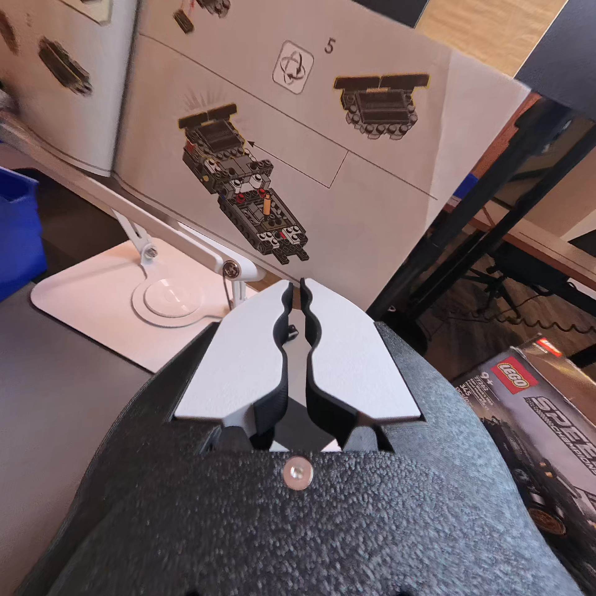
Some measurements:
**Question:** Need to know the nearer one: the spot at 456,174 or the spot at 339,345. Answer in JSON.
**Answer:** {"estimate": "spot at 339,345"}

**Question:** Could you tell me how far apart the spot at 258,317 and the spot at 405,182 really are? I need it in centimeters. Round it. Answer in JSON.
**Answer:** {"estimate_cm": 9}

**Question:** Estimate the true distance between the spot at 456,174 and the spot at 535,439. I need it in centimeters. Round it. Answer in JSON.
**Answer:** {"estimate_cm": 28}

